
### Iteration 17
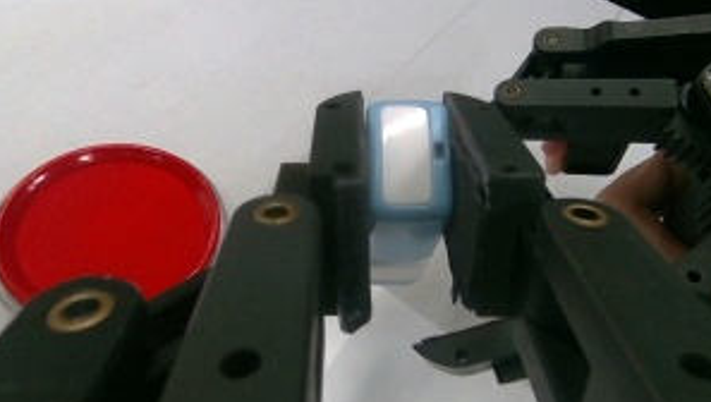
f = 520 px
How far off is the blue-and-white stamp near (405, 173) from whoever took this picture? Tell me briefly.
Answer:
Around 10 cm.
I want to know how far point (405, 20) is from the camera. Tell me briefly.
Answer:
34 cm, roughly.
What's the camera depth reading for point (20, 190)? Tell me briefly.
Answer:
About 18 cm.

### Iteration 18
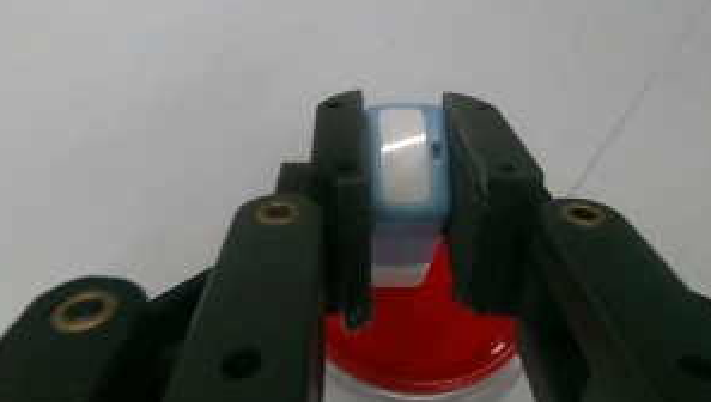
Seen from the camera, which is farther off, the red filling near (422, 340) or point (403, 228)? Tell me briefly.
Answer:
The red filling near (422, 340) lies farther out.
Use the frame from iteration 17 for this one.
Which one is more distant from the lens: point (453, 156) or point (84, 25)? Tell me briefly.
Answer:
My answer is point (84, 25).
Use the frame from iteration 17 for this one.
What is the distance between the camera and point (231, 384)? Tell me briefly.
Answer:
Roughly 5 cm.

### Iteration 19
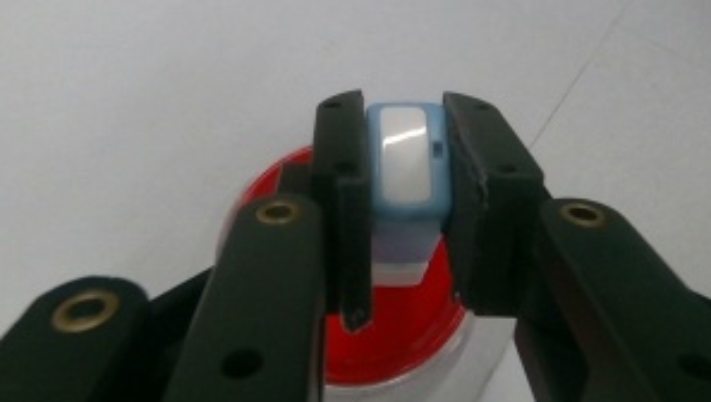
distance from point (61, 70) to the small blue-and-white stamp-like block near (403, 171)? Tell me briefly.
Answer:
16 cm
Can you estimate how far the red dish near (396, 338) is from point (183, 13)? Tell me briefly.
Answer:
Best guess: 16 cm.
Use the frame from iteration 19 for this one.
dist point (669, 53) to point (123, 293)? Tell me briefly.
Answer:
22 cm
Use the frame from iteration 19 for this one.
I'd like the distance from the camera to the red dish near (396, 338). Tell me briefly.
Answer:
14 cm, roughly.

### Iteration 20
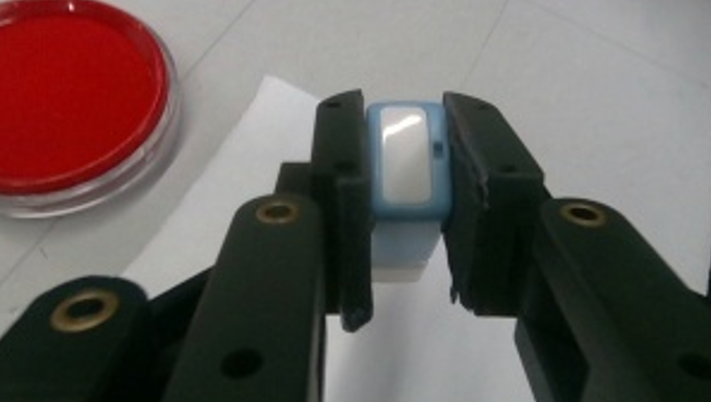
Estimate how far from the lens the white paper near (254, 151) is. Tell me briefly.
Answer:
Close to 18 cm.
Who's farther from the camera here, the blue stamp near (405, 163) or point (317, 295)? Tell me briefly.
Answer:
That's the blue stamp near (405, 163).
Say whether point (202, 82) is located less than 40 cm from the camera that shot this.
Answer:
yes

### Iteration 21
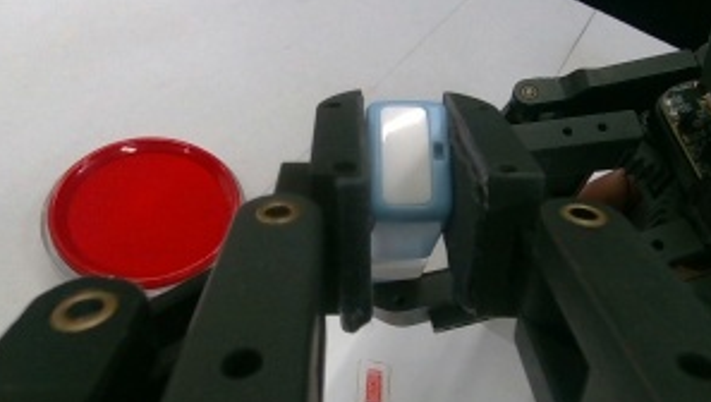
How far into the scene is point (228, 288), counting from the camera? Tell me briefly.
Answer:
Close to 6 cm.
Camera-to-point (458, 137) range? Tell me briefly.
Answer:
That's 10 cm.
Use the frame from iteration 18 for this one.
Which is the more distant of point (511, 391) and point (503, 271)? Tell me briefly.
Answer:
Point (511, 391) is further away.
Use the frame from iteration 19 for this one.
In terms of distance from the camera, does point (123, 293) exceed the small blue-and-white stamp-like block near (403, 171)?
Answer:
no

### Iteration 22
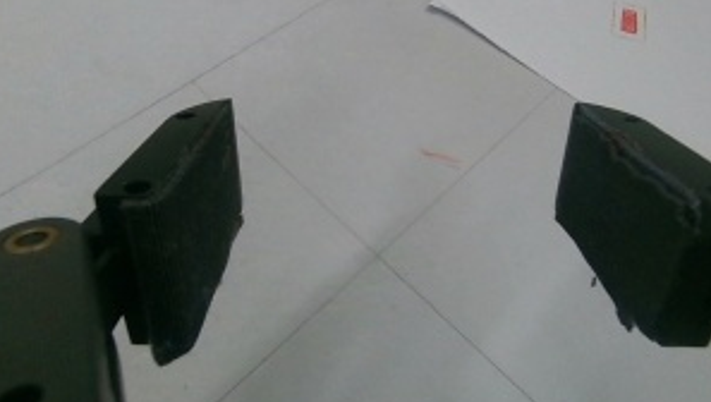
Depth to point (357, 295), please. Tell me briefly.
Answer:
The camera is 15 cm from point (357, 295).
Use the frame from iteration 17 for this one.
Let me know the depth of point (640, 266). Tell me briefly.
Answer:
7 cm or so.
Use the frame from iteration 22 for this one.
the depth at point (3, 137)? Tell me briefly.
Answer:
16 cm from the camera.
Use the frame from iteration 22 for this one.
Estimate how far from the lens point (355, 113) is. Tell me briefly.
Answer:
Maybe 18 cm.
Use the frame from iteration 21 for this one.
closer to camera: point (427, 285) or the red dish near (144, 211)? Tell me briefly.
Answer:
Point (427, 285).
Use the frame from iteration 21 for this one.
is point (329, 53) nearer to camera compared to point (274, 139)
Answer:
no
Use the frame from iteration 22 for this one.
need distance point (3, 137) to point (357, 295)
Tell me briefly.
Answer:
roughly 12 cm
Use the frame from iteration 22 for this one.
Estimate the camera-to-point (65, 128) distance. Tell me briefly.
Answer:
That's 17 cm.
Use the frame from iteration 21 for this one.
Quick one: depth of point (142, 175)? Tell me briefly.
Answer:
It's 23 cm away.
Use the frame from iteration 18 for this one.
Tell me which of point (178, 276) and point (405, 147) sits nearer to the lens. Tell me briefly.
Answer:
Point (405, 147) is the nearer one.
